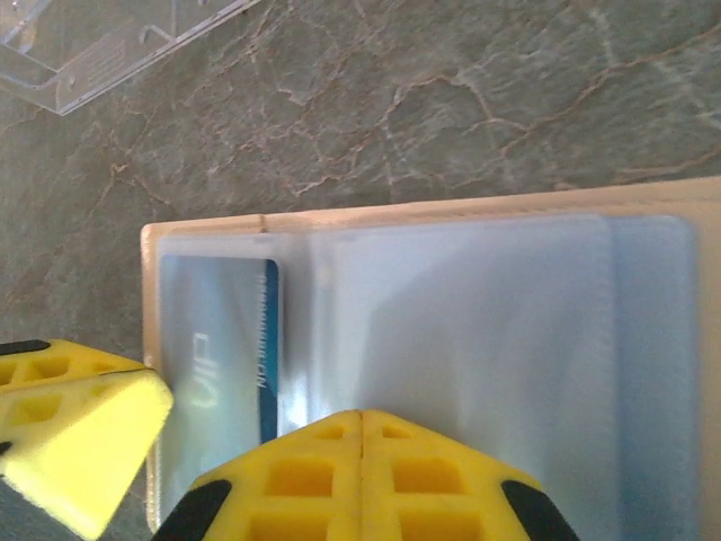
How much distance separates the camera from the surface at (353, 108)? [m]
approx. 0.111 metres
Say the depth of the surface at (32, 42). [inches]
approx. 7.9 inches
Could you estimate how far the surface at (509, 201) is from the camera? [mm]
approx. 87 millimetres
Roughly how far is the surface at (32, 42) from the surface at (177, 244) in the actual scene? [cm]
approx. 14.3 centimetres
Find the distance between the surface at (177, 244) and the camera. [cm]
approx. 14.6 centimetres
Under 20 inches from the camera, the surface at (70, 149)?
yes
